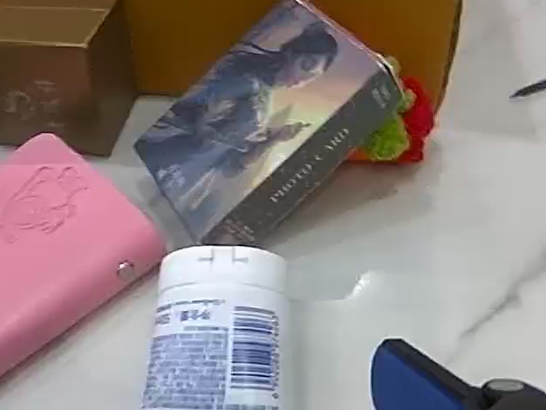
Question: Which horizontal direction in the camera image points from the white tube toward the pink wallet: right or left?
Answer: Left

Question: If the white tube were moved to the other side of the pink wallet, which way would it travel in the picture, right or left?
Answer: Left

Question: If the photo were rotated a quarter turn counterclockwise, would the gold box at (x=50, y=64) end up nearer the bottom or top?
Answer: Bottom

Question: If the items were listed from top to bottom as they appear in the image, would the white tube come before the pink wallet?
Answer: No

Question: Suppose the image were accidentally flipped left-to-right. On which side of centre would the gold box at (x=50, y=64) then be, left or right?
Answer: Right

